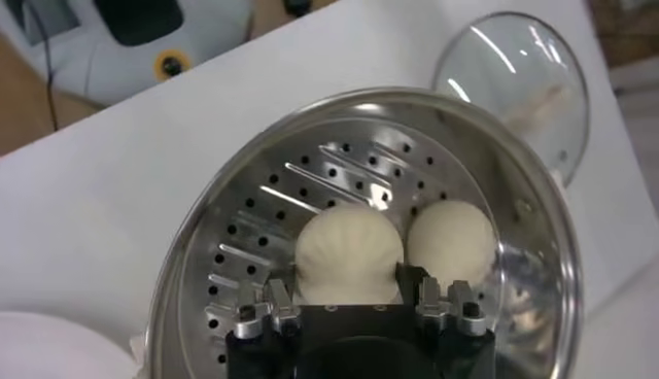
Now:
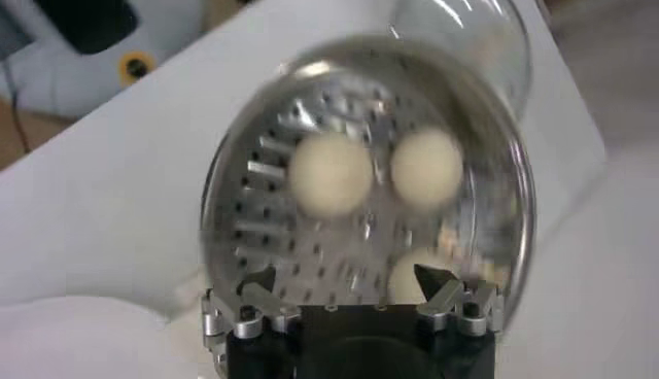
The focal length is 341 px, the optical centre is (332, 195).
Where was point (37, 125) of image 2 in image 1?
[70, 106]
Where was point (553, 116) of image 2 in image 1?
[604, 192]
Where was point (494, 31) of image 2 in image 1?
[552, 89]
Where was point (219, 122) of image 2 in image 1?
[230, 144]
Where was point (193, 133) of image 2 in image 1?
[198, 152]
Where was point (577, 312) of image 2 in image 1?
out of view
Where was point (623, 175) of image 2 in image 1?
out of view
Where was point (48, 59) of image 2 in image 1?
[89, 45]
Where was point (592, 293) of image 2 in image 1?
out of view
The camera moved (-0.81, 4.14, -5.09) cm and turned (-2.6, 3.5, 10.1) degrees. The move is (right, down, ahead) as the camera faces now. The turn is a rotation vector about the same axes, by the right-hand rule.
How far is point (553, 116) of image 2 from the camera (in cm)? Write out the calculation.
In image 1: (604, 192)
Lens distortion: small
Without the rotation = (604, 192) rotated by (2.6, -3.5, -10.1) degrees = (567, 133)
Parallax in y = 133 − 116 = 17 px
Pixels from centre = 133 − 195 = -62 px
Depth = (focal length × move down − pixels from centre × move ahead) ÷ parallax = (341 × 4.14 − (-62) × (-5.09)) ÷ 17 = (1411.74 − 315.58) ÷ 17 = 1096.16 ÷ 17 = 64.5 cm
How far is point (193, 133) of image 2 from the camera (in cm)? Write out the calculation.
In image 1: (198, 152)
Lens distortion: small
Without the rotation = (198, 152) rotated by (2.6, -3.5, -10.1) degrees = (166, 162)
Parallax in y = 162 − 133 = 29 px
Pixels from centre = 162 − 195 = -33 px
Depth = (focal length × move down − pixels from centre × move ahead) ÷ parallax = (341 × 4.14 − (-33) × (-5.09)) ÷ 29 = (1411.74 − 167.97) ÷ 29 = 1243.77 ÷ 29 = 42.9 cm
